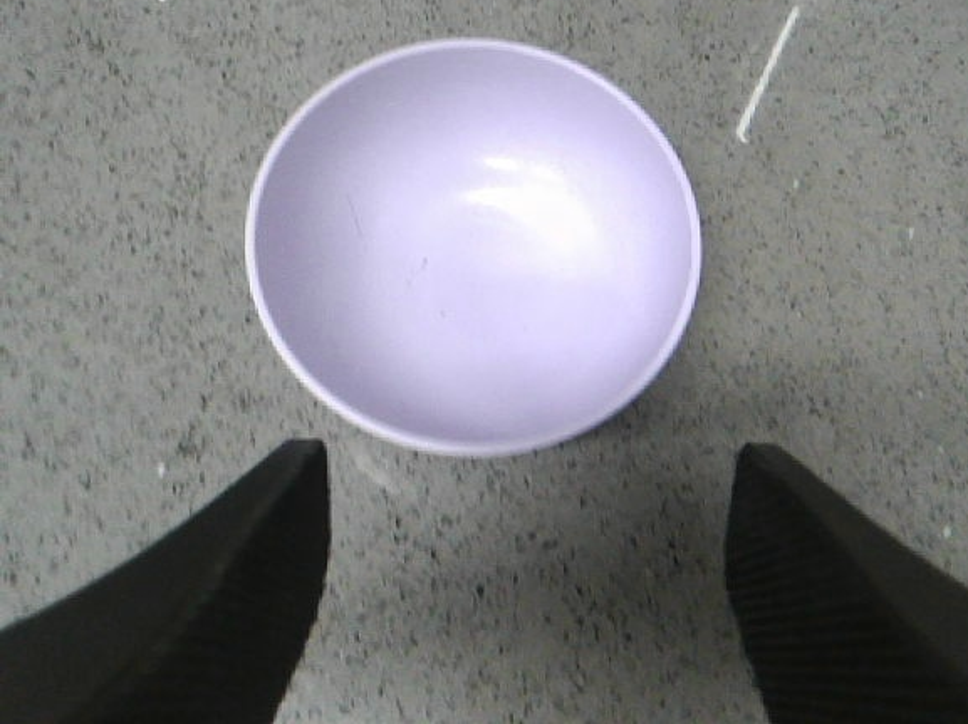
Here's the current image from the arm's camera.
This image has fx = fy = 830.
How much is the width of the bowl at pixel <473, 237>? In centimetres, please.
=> 13.2 cm
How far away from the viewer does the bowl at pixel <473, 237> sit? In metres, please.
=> 0.295 m
